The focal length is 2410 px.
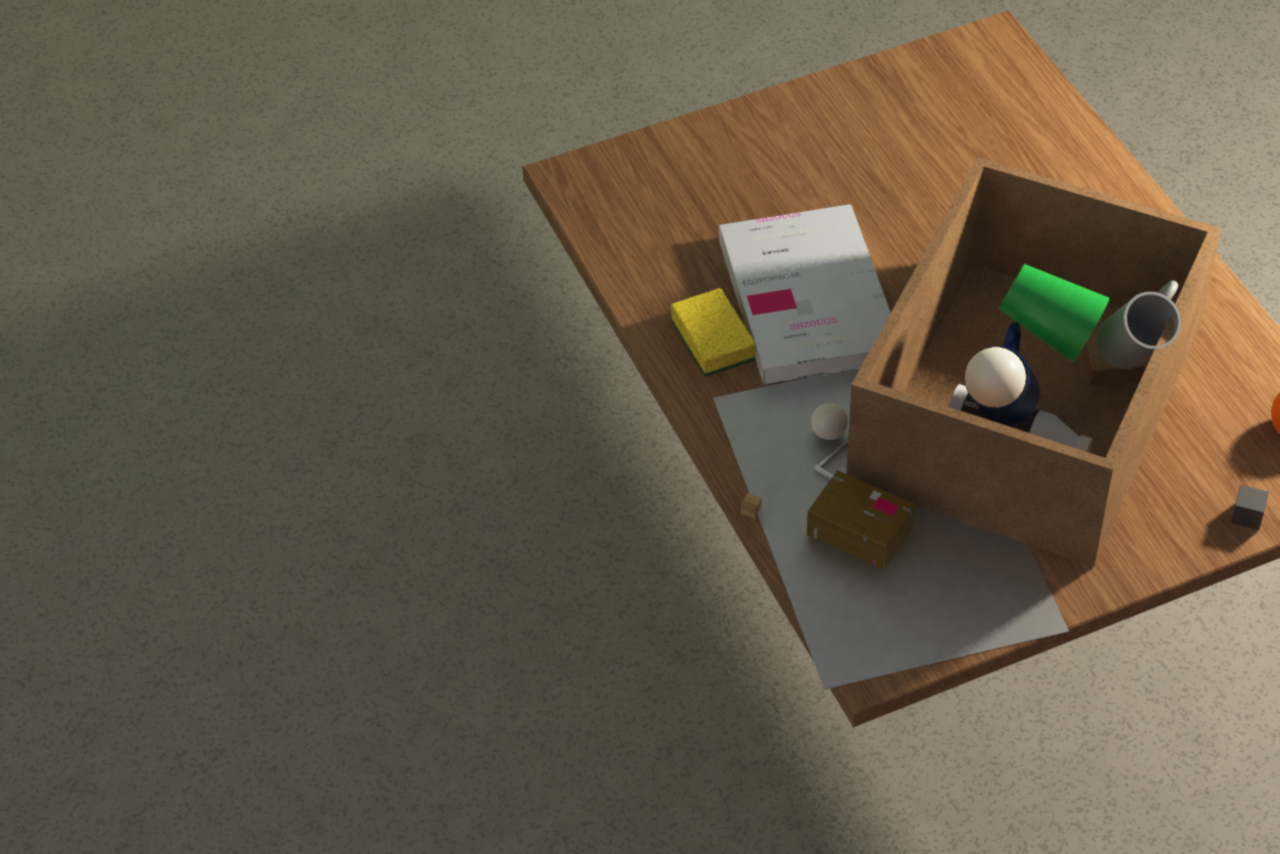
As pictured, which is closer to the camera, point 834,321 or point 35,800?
point 834,321

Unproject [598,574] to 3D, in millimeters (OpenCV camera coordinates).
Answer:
(-60, 213, 3476)

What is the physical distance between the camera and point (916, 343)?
9.341ft

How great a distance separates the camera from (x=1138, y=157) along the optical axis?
401.3cm

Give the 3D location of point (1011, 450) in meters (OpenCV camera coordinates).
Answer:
(0.404, 0.026, 2.620)

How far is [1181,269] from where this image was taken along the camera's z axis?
9.379 ft

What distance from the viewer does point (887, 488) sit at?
2.76m

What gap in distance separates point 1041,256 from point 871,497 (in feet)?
1.42

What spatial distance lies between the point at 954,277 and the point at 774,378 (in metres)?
0.26

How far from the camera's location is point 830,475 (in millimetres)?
2788

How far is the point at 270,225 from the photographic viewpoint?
13.008ft

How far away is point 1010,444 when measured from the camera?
2.61 meters

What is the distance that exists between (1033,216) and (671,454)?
884 millimetres

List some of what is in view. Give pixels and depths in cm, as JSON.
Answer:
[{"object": "cup", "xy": [1054, 310], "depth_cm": 270.5}, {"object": "sponge", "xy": [713, 332], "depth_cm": 290.7}]

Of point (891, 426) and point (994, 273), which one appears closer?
point (891, 426)

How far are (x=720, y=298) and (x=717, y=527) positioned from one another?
65.7 centimetres

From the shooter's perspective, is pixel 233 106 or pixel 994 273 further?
pixel 233 106

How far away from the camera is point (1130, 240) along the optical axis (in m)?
2.86
